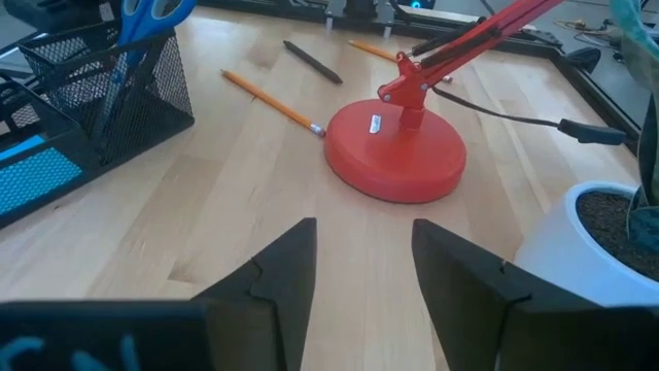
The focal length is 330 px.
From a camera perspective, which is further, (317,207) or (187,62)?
(187,62)

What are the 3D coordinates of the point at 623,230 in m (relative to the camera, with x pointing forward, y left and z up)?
(0.219, -0.192, -0.028)

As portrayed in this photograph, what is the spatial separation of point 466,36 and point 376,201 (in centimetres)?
16.9

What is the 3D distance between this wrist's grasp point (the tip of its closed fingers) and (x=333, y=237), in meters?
0.17

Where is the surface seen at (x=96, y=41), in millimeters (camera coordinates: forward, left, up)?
(292, 204, 127)

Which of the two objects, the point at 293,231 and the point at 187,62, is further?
the point at 187,62

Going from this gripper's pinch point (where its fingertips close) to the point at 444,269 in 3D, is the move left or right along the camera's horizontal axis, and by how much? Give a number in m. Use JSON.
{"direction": "right", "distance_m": 0.018}

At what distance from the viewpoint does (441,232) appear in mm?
94

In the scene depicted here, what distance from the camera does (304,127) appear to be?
1.252 ft

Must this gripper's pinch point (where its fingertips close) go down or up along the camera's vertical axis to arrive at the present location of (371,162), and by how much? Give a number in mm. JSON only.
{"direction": "up", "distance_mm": 42}

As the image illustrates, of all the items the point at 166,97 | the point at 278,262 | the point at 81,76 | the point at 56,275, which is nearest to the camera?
the point at 278,262

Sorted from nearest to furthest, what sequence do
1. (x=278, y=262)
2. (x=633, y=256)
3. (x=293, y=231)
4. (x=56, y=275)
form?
(x=278, y=262) < (x=293, y=231) < (x=633, y=256) < (x=56, y=275)

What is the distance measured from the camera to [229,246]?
25.8 cm

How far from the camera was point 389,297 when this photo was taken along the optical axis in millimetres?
242

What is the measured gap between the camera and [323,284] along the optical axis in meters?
0.24

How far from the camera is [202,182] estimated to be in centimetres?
30.3

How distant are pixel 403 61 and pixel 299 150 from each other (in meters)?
0.13

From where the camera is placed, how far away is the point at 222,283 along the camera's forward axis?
6.8cm

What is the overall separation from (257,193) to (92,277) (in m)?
0.14

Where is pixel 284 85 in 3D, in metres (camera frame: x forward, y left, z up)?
(0.447, 0.059, 0.136)

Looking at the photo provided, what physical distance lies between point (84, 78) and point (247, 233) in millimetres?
178

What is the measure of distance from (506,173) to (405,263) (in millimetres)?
179

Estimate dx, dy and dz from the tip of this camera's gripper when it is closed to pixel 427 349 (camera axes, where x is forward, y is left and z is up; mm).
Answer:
(109, -53, -87)

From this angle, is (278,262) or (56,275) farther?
(56,275)

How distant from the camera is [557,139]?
42.6 centimetres

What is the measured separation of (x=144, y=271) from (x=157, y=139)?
5.85 inches

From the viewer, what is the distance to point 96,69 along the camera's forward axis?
0.27m
